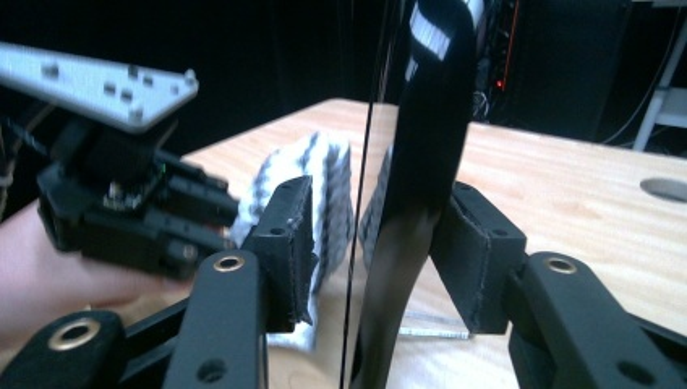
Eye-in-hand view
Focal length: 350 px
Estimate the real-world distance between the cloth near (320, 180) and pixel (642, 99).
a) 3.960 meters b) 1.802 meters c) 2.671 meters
b)

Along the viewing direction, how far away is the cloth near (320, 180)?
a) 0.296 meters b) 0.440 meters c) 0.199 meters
c)

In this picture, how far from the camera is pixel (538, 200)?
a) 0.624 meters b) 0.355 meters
b)

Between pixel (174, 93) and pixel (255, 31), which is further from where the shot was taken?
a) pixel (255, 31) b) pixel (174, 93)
a)

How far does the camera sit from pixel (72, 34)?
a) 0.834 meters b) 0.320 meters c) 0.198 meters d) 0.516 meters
a)

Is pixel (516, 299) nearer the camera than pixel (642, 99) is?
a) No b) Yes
b)

